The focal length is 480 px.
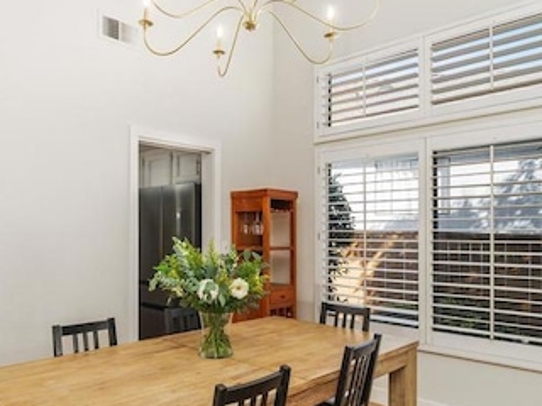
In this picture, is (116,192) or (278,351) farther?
(116,192)

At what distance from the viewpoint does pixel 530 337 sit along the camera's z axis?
3371mm

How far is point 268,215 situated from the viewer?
421 centimetres

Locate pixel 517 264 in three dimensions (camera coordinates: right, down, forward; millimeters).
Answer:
(1606, 424, 3410)

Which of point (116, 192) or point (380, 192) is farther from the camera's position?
point (380, 192)

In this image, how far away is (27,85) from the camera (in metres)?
2.95

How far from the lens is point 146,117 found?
3674 millimetres

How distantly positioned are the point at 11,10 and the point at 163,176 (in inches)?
100

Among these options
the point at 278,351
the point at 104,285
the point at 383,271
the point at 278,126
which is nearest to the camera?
the point at 278,351

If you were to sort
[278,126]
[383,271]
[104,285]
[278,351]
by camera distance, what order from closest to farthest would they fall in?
[278,351] → [104,285] → [383,271] → [278,126]

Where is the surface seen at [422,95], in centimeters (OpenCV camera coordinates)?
(112, -80, 390)

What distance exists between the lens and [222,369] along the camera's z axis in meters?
2.07

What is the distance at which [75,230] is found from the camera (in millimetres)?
3147

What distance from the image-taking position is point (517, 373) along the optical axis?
343cm

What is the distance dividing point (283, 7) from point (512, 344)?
11.7ft

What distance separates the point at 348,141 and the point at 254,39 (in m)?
1.41

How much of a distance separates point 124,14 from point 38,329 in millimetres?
2358

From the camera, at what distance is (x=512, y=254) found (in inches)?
135

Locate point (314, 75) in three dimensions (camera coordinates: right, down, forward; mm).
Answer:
(362, -1155, 4561)

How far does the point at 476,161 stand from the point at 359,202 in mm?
934

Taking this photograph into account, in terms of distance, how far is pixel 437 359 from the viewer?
377 cm

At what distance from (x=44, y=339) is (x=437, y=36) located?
3566 millimetres
